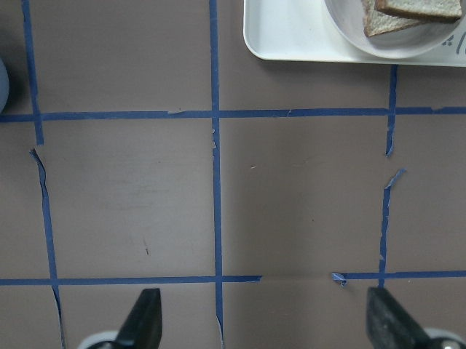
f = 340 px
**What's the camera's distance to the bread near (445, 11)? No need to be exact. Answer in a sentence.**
In camera coordinates, the bread near (445, 11) has a depth of 399 mm.

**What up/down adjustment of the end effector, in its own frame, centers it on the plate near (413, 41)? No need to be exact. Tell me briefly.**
The gripper should go 203 mm up.

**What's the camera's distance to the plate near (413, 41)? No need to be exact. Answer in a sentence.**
In camera coordinates, the plate near (413, 41) has a depth of 442 mm.

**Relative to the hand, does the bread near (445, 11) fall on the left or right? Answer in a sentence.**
To center on the bread near (445, 11), the arm must translate right.

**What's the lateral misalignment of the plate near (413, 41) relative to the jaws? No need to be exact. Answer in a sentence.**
The side-to-side move that centers the gripper on the plate near (413, 41) is 222 mm to the right.

